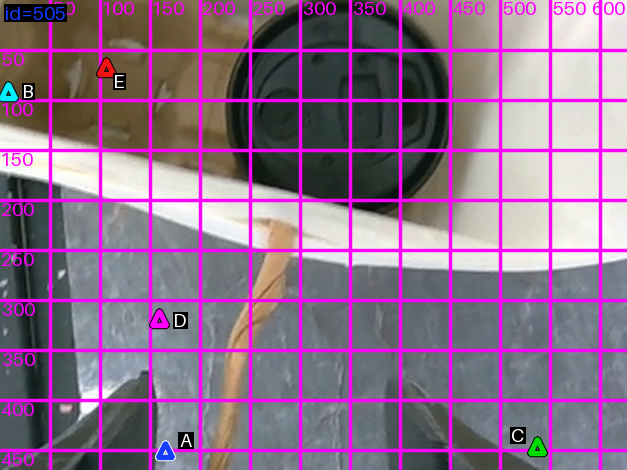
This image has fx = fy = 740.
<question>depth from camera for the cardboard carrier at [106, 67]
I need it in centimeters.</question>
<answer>The cardboard carrier at [106, 67] is at a depth of 39.4 centimeters.</answer>
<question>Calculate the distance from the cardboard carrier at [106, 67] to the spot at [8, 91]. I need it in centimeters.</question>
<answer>The actual distance between the cardboard carrier at [106, 67] and the spot at [8, 91] is close to 6.0 centimeters.</answer>
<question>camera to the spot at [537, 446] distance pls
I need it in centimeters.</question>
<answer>Relative to the camera, the spot at [537, 446] sits at a depth of 41.5 centimeters.</answer>
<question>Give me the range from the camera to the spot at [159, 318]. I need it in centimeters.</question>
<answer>In camera coordinates, the spot at [159, 318] has a depth of 39.4 centimeters.</answer>
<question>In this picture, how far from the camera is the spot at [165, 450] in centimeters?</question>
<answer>The spot at [165, 450] appears at a camera distance of 38.9 centimeters.</answer>
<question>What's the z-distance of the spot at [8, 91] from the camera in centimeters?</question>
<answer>The camera is separated from the spot at [8, 91] by 34.9 centimeters.</answer>
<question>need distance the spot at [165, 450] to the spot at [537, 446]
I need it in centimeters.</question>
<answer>As the crow flies, the spot at [165, 450] to the spot at [537, 446] is 20.9 centimeters.</answer>
